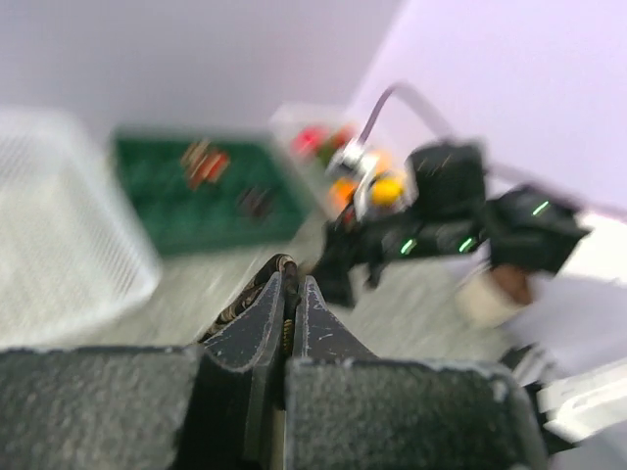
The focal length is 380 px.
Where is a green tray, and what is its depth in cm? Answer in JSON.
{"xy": [186, 220], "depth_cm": 67.0}
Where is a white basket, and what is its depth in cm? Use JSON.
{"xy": [79, 263], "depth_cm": 54.8}
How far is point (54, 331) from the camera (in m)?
0.387
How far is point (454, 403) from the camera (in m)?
0.031
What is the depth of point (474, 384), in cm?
3.2
